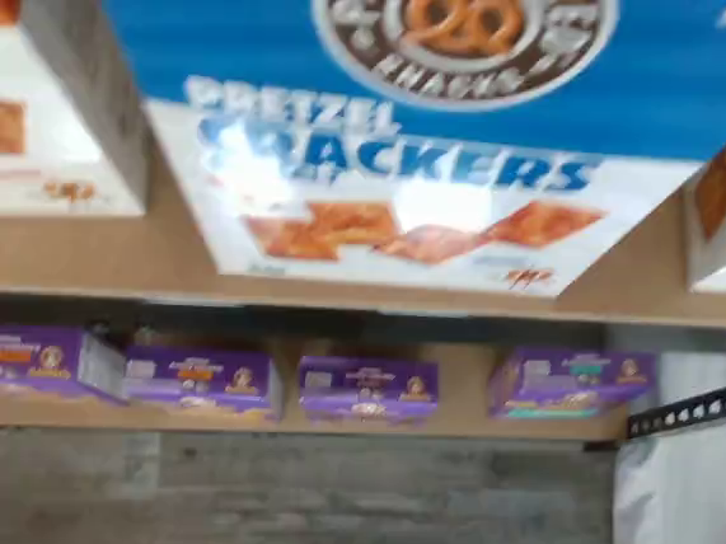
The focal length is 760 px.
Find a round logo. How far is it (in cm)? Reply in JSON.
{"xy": [464, 56], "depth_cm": 15.9}
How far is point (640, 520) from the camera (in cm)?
97.5
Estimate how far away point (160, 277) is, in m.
0.314
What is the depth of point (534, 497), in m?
1.042
